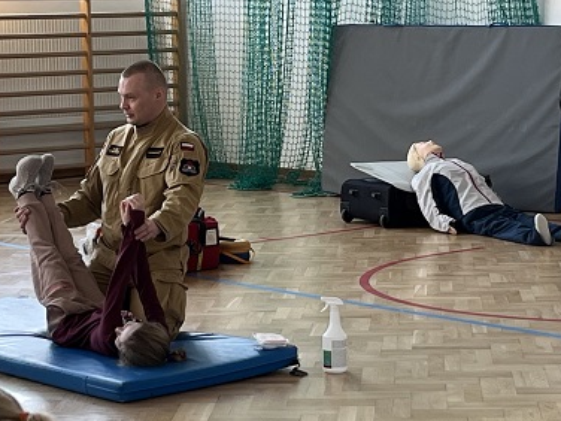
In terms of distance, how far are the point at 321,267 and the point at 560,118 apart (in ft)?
9.05

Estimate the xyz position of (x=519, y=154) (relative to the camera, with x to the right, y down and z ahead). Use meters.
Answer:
(1.66, -0.39, 10.25)

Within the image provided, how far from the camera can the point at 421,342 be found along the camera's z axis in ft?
20.1

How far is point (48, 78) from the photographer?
12.5 metres

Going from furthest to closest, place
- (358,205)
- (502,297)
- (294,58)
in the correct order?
1. (294,58)
2. (358,205)
3. (502,297)

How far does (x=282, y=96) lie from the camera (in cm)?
1181

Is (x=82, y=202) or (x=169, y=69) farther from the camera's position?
(x=169, y=69)

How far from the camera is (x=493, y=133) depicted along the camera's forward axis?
10431 mm

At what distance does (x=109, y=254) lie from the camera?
5947mm

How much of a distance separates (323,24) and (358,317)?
16.6 ft

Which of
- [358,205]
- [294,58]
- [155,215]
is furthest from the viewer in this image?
[294,58]

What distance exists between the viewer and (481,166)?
1047 cm

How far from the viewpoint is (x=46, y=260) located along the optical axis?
5.78 m

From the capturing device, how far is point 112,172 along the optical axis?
232 inches

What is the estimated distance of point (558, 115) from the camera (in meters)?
10.1

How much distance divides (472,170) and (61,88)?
14.3 feet

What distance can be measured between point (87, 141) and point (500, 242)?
4.79 m

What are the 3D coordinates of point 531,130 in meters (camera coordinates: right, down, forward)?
(1.74, -0.55, 10.20)

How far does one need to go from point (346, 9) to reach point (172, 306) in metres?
6.23

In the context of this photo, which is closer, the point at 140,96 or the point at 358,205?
the point at 140,96

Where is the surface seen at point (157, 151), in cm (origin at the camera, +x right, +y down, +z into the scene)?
(-48, -23, 579)

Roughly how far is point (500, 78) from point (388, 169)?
1137 mm

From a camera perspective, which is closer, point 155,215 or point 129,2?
point 155,215
